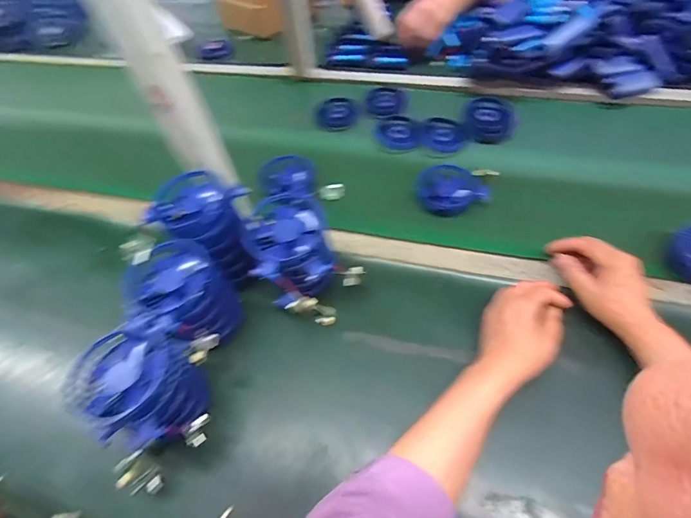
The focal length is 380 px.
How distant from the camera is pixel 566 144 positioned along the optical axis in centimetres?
64.3

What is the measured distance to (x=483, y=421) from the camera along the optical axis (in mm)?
381

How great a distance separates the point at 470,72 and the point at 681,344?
59.1cm

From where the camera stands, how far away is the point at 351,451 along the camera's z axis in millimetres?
424

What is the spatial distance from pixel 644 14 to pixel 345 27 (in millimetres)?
600

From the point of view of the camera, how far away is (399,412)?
1.466 ft

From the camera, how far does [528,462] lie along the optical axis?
41.3cm

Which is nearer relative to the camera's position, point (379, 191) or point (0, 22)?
point (379, 191)

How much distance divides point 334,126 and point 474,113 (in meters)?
0.256

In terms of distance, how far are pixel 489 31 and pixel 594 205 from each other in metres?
0.397

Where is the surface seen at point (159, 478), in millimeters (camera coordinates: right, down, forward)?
(-195, 231, 401)

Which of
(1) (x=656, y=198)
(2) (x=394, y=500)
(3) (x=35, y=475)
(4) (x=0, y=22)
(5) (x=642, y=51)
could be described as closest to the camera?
(2) (x=394, y=500)

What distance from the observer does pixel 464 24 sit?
30.37 inches

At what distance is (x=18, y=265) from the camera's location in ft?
2.054

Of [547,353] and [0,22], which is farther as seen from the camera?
[0,22]

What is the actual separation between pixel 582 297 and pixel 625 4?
0.627 meters

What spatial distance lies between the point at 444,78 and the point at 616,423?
0.663 metres

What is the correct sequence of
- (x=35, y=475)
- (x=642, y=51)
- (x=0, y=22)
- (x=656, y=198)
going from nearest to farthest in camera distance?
(x=35, y=475), (x=656, y=198), (x=642, y=51), (x=0, y=22)

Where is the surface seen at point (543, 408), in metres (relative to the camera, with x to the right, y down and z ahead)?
(0.226, 0.171, 0.436)

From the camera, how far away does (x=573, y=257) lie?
18.90 inches

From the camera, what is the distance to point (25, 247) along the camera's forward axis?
0.634m

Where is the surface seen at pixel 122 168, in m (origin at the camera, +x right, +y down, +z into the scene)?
(-0.406, -0.165, 0.696)

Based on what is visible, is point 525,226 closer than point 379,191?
Yes
